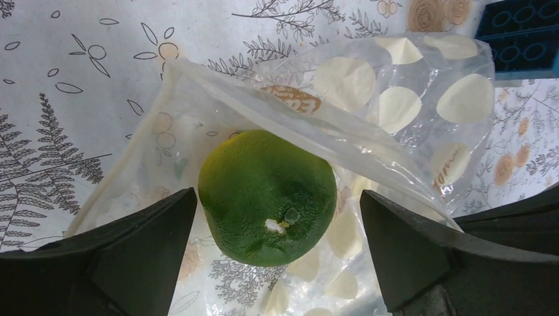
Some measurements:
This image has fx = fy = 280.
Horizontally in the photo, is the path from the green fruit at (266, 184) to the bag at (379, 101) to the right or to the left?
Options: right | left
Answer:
right
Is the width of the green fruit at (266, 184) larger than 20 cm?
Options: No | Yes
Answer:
No
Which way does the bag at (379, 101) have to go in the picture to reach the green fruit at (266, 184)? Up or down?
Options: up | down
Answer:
down
